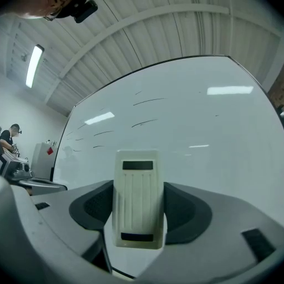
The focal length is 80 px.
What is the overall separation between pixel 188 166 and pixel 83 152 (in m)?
0.379

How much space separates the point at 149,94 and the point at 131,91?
3.65 inches

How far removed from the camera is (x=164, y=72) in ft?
0.962

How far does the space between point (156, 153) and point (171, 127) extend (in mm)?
137

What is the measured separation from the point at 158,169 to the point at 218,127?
7.43 inches

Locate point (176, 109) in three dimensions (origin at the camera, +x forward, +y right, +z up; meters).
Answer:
(0.214, 0.096, 0.092)

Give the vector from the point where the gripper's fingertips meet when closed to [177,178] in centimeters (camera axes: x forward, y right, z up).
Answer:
(5.3, 8.2, -2.4)

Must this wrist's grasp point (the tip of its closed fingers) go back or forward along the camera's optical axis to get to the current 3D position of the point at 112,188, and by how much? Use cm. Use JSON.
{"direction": "back", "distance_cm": 2.5}

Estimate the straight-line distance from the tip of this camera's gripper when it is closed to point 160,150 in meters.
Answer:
0.107

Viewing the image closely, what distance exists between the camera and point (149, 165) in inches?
3.35

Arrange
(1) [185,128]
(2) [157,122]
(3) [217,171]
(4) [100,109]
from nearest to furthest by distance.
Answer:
(3) [217,171], (1) [185,128], (2) [157,122], (4) [100,109]

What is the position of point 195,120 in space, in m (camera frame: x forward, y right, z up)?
(0.184, 0.134, 0.054)

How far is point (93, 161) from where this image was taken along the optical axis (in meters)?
0.270

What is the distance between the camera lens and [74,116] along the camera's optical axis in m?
0.520

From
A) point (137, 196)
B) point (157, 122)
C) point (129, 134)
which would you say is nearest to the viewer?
point (137, 196)

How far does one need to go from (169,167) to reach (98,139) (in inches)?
10.38

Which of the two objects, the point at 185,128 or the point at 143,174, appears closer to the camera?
the point at 143,174

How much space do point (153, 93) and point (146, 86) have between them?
2.36 inches

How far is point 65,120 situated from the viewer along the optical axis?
215.0 centimetres

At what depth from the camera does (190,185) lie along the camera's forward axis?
0.145 m

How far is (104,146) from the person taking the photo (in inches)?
10.70

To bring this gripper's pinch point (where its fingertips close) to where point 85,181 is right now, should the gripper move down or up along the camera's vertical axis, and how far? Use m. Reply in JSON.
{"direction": "down", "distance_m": 0.091}

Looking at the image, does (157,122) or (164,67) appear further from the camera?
(164,67)

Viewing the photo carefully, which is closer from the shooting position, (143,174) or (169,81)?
(143,174)

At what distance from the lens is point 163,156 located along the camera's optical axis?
188 mm

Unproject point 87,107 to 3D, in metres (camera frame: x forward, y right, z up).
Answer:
(0.456, -0.347, 0.217)

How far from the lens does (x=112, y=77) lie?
131.3 cm
